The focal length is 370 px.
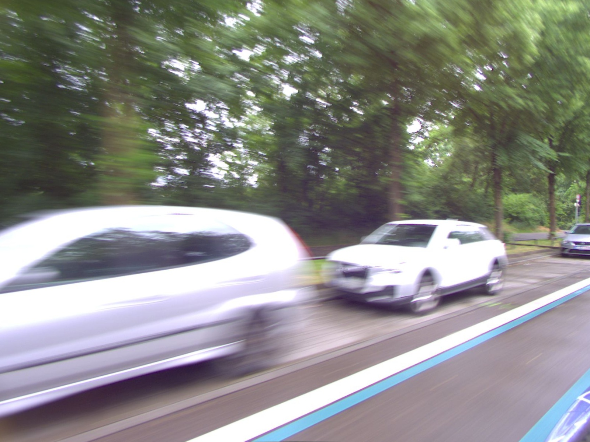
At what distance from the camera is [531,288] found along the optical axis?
807 centimetres

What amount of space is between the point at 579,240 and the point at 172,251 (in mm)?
16816

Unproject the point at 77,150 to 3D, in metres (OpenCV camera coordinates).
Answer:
(-6.30, -1.98, 10.61)

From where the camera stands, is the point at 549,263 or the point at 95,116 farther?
the point at 549,263

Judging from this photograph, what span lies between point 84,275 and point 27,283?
50cm

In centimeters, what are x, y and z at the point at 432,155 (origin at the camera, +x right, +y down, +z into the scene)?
(2014, -921, 5334)

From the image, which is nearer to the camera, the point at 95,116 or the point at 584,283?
the point at 95,116

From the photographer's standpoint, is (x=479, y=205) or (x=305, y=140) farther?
(x=479, y=205)

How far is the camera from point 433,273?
6182mm

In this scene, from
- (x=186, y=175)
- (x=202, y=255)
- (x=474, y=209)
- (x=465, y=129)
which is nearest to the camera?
(x=202, y=255)

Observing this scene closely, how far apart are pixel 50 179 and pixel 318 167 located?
10.5m

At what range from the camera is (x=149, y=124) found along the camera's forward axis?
6150mm

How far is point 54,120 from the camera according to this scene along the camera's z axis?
988 centimetres

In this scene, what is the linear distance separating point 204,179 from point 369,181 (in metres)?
10.1

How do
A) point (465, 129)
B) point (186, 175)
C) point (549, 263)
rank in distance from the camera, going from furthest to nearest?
1. point (465, 129)
2. point (186, 175)
3. point (549, 263)

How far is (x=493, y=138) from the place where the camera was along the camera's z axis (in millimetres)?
14980

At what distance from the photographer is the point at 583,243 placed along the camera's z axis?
14828 millimetres

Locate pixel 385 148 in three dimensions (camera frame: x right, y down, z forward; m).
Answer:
(3.84, -2.95, 15.38)

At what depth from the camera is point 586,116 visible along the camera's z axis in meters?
17.8

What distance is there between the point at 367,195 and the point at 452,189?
942cm

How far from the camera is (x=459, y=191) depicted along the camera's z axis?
26.9m

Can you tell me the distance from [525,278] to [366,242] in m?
5.17

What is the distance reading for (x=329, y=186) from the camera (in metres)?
24.1
